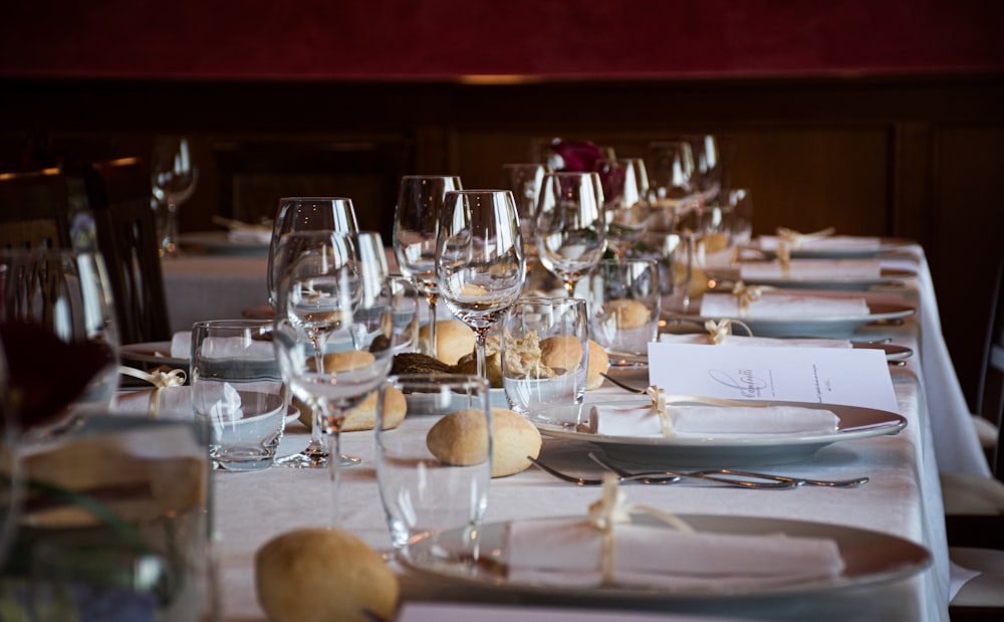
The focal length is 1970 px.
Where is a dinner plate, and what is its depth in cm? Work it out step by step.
Pixel: (851, 543)
Edge pixels: (406, 563), (928, 559)
Apparent size = √((928 - 406)² + (563 - 559)²) = 522 px
Actual size ≈ 31.3 cm
Distance = focal length · actual size / apparent size = 1970 · 31.3 / 522 = 118.1 cm
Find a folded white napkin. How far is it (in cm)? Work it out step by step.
Pixel: (664, 555)
Edge pixels: (504, 549), (841, 561)
Apparent size = √((841 - 504)² + (561 - 549)²) = 337 px
Actual size ≈ 20.1 cm
Distance = focal length · actual size / apparent size = 1970 · 20.1 / 337 = 117.5 cm
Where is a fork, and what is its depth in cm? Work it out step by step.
Pixel: (739, 473)
Edge pixels: (590, 457), (867, 481)
Apparent size = √((867 - 590)² + (481 - 457)²) = 278 px
Actual size ≈ 20.1 cm
Distance = focal length · actual size / apparent size = 1970 · 20.1 / 278 = 142.4 cm
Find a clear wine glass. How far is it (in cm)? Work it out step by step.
Pixel: (342, 331)
Edge pixels: (332, 517), (340, 234)
Apparent size = √((340 - 332)² + (517 - 234)²) = 283 px
Actual size ≈ 18.9 cm
Distance = focal length · actual size / apparent size = 1970 · 18.9 / 283 = 131.6 cm
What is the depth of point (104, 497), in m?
1.051
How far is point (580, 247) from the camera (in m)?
2.061
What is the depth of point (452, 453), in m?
1.262
